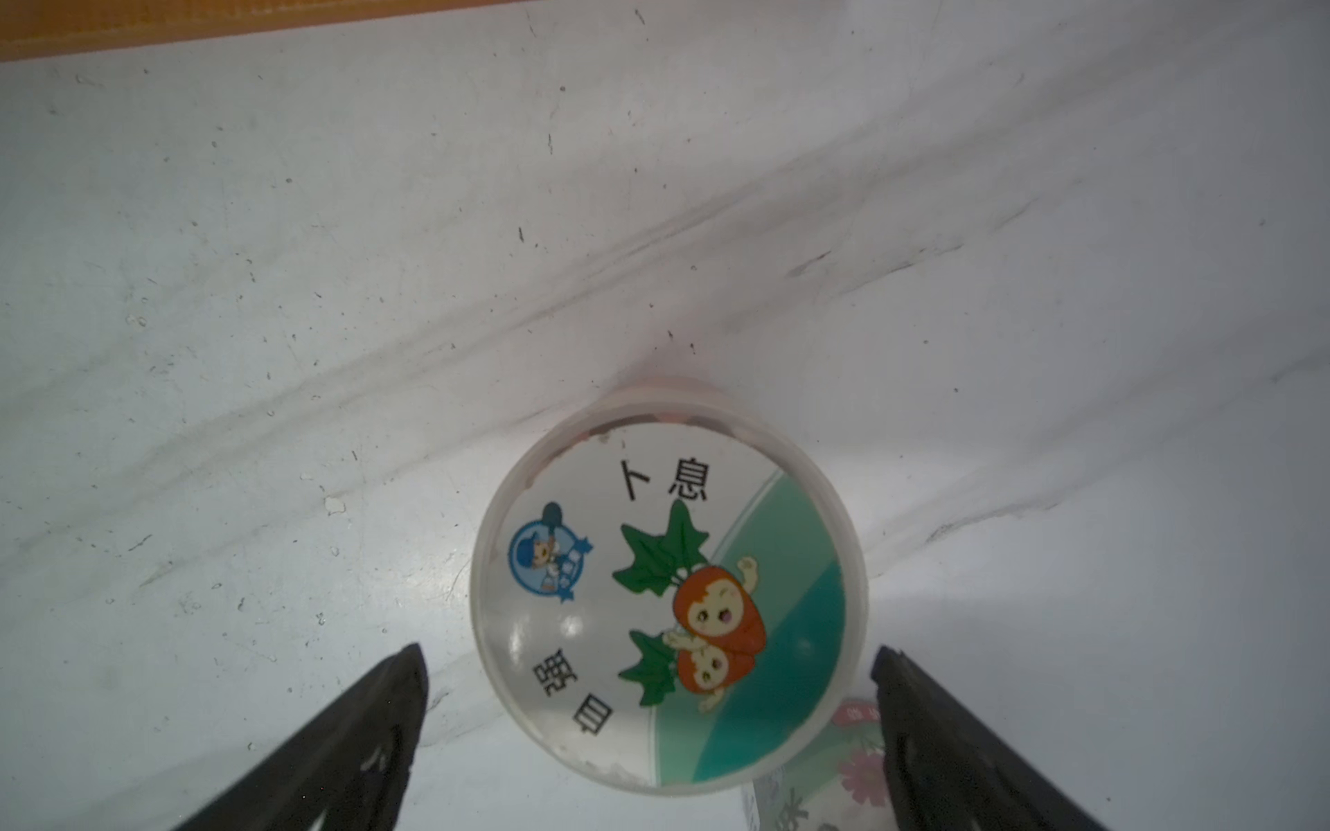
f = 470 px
gripper aperture needed for the seed container in millimeters? No need to be exact. Answer: 82
From this vantage point, how far off is the seed container in millimeters? No need to be exact. Answer: 96
